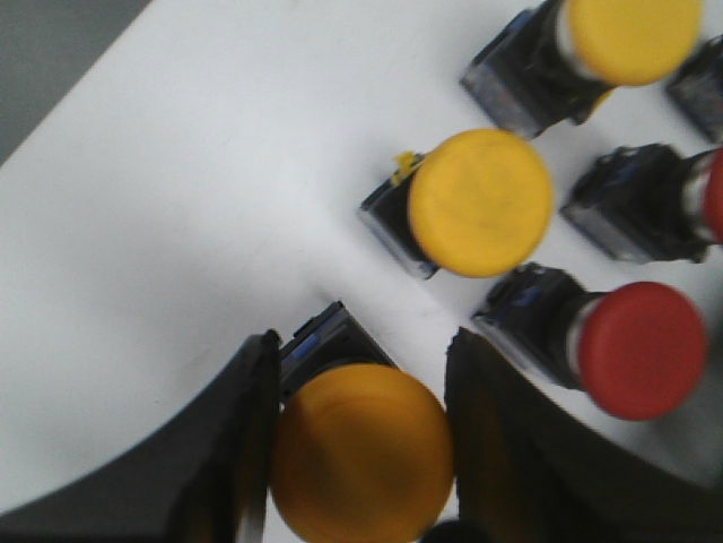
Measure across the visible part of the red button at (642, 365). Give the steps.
Real size ≈ 3.7 cm
Edge pixels: (642, 282), (642, 419)
Size in the image = 419 − 282 = 137 px
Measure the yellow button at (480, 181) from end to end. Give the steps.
Real size ≈ 3.8 cm
Edge pixels: (480, 129), (480, 276)
Size in the image = 276 − 129 = 147 px
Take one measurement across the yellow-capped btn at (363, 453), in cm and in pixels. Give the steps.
Real size ≈ 3.5 cm
Edge pixels: (273, 453), (452, 453)
Size in the image = 452 − 273 = 179 px
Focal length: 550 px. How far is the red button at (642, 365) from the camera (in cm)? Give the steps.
Distance from the camera = focal length × real size / size in the image = 550 × 3.7 / 137 = 14.9 cm
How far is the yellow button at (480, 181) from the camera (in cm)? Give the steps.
Distance from the camera = focal length × real size / size in the image = 550 × 3.8 / 147 = 14.2 cm
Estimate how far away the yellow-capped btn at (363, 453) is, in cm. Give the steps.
Distance from the camera = focal length × real size / size in the image = 550 × 3.5 / 179 = 10.8 cm
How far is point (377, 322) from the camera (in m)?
0.21
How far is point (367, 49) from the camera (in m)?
0.21
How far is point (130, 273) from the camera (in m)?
0.20
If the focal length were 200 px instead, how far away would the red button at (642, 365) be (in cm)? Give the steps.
Distance from the camera = focal length × real size / size in the image = 200 × 3.7 / 137 = 5.4 cm
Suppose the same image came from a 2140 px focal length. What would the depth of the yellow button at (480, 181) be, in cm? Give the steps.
Distance from the camera = focal length × real size / size in the image = 2140 × 3.8 / 147 = 55.3 cm
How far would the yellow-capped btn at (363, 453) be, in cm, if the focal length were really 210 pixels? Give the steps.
Distance from the camera = focal length × real size / size in the image = 210 × 3.5 / 179 = 4.1 cm
